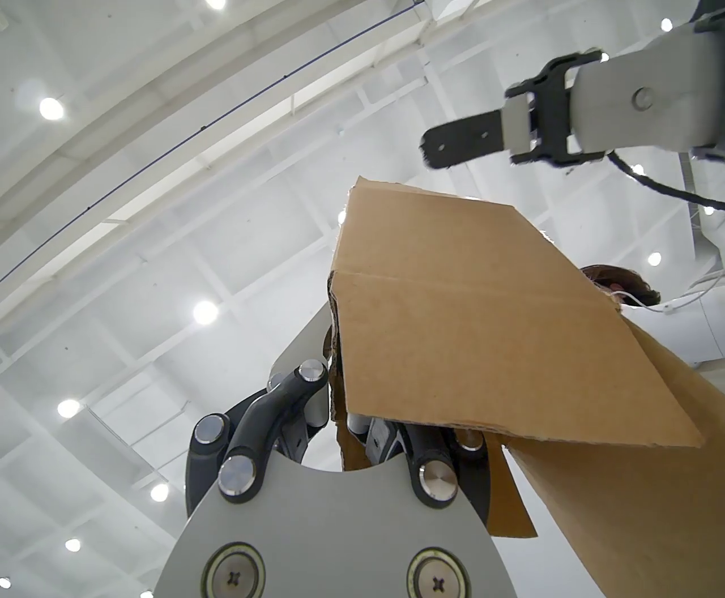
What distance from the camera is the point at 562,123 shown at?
0.113m

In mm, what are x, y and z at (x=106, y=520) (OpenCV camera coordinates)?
(-3869, 3629, 3913)

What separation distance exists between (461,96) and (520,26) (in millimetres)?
1127

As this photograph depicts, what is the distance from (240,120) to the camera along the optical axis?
2991 mm

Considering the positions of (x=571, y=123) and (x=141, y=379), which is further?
(x=141, y=379)

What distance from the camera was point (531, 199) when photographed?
3.396 meters

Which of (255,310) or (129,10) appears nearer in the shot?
(129,10)

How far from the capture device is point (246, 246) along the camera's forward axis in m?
3.936

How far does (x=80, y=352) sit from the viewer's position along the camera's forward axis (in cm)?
386.2

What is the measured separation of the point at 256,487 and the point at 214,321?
14.938 ft

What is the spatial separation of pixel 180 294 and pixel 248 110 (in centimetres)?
270.8

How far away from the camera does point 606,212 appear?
3.470 meters

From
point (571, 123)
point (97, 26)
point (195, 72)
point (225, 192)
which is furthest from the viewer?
point (225, 192)

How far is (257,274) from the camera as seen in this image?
4051mm

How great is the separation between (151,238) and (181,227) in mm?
476

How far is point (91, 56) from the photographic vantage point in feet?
7.926

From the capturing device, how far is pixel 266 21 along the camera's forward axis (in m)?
2.791

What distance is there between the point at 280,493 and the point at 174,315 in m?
4.784

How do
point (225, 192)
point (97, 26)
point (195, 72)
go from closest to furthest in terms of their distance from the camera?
1. point (97, 26)
2. point (195, 72)
3. point (225, 192)

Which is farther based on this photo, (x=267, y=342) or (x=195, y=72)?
(x=267, y=342)

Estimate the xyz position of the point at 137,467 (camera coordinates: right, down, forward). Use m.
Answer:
(-3.498, 2.884, 4.259)

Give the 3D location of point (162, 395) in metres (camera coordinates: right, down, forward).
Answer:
(-2.926, 1.609, 4.134)

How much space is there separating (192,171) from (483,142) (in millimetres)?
3964
